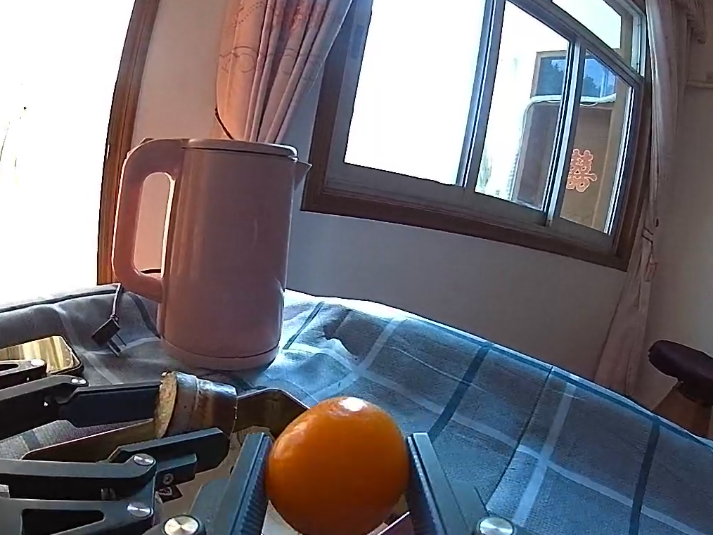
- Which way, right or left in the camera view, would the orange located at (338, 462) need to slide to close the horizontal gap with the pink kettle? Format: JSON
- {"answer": "left"}
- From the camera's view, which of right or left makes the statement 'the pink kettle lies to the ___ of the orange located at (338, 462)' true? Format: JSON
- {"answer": "left"}
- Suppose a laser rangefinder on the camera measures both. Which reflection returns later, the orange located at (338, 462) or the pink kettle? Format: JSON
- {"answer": "the pink kettle"}
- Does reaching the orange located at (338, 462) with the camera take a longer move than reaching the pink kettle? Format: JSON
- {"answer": "no"}
